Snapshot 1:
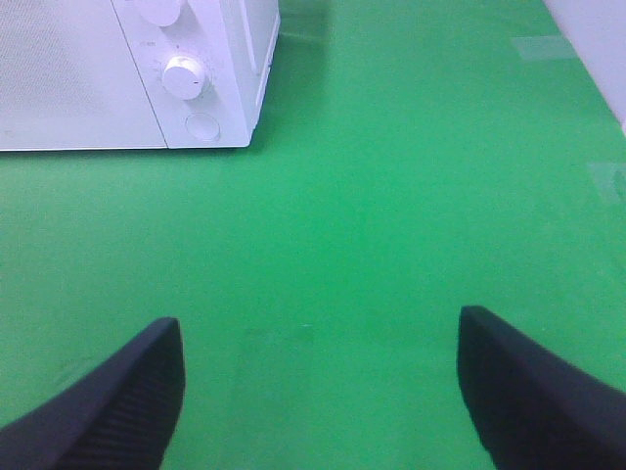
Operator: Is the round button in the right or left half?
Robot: Left
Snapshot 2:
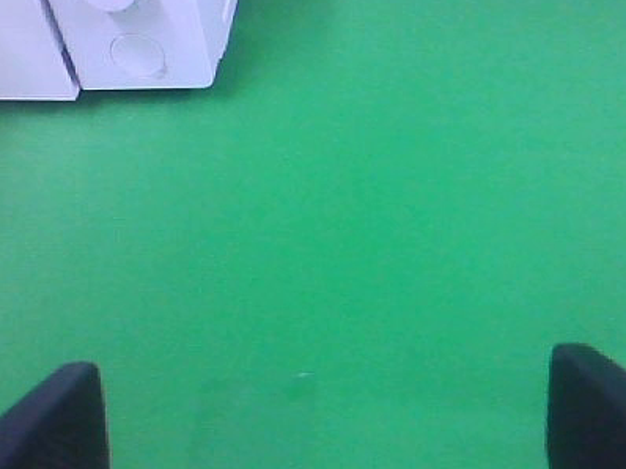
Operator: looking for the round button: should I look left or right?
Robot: Left
